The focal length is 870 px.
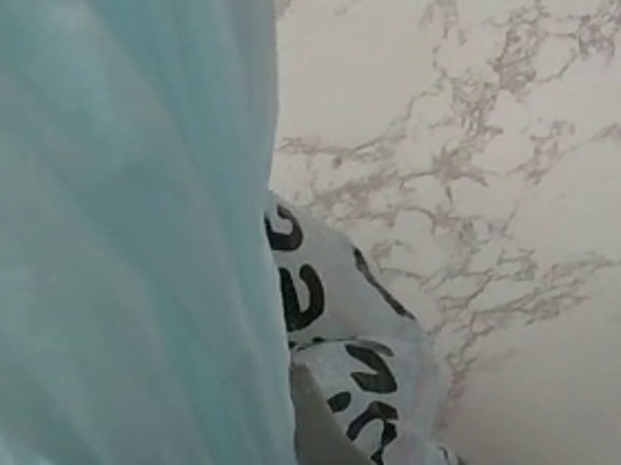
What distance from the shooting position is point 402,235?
1.498ft

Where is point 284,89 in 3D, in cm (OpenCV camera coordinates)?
(-1.6, -8.6, 52.7)

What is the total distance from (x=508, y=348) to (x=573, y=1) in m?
0.222

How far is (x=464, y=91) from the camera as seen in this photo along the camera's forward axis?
0.495 m

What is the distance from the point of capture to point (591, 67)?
19.03 inches

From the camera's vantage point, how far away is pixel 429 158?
477mm

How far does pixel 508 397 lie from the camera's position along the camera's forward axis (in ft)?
1.310

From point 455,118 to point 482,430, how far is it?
18.0cm

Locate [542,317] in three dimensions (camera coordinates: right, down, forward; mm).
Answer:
(110, 41, 415)

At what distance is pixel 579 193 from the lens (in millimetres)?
445

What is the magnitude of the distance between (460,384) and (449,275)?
58mm

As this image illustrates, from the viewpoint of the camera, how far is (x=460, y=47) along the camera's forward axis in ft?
1.682

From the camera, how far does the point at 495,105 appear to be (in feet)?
1.592

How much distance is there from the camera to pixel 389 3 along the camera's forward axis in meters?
0.544

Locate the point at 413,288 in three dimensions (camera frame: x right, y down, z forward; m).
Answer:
(0.052, 0.029, 0.439)
